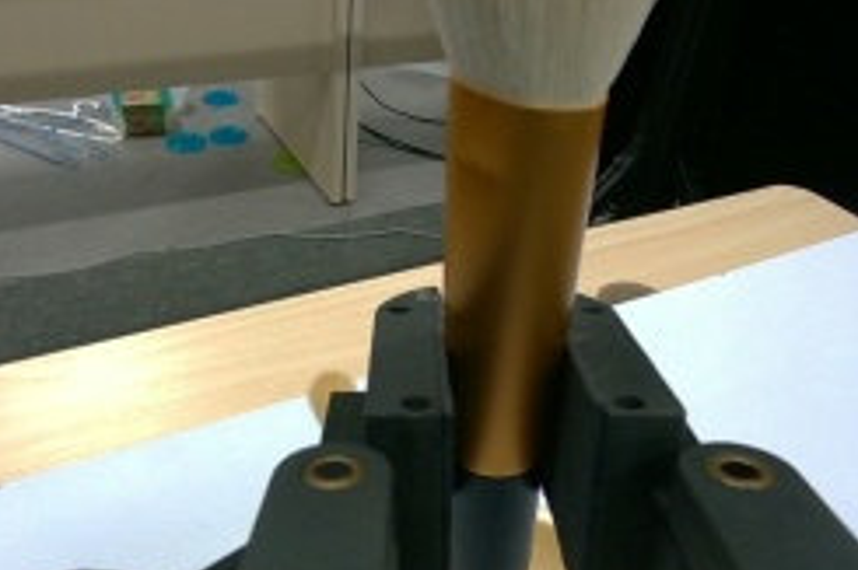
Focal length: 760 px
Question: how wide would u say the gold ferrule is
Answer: 1.4 cm

